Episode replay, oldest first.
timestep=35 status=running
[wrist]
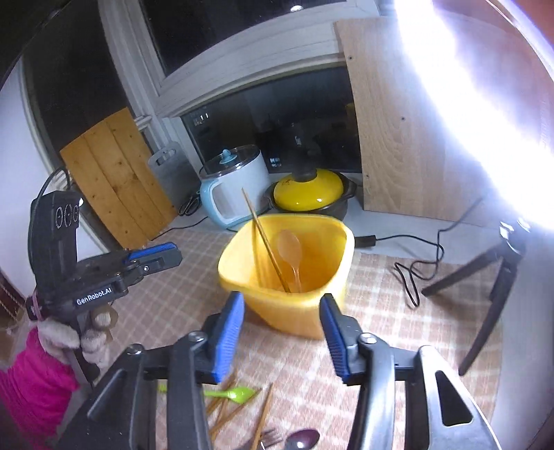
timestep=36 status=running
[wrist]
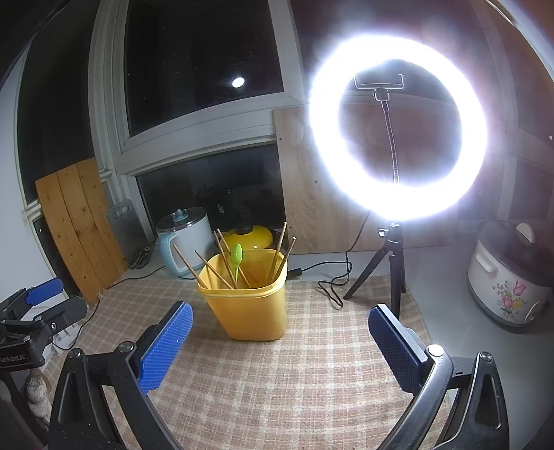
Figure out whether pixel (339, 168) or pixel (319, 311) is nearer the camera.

It's pixel (339, 168).

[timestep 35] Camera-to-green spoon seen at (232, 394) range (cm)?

The green spoon seen at (232, 394) sits about 24.1cm away.

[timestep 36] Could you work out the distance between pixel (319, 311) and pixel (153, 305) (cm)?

The distance is about 42.8cm.

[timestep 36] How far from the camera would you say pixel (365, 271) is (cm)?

Roughly 38.3cm.

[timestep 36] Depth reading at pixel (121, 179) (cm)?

Around 65.5cm.

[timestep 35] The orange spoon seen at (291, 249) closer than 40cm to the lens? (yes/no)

Yes

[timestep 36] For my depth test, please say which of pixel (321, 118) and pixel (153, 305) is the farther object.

Looks like pixel (153, 305).

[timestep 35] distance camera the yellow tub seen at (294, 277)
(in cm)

30.9cm from the camera.

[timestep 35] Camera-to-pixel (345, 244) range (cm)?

Pixel (345, 244) sits about 21.1cm away.

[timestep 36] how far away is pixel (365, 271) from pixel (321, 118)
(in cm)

Somewhere around 28.5cm.

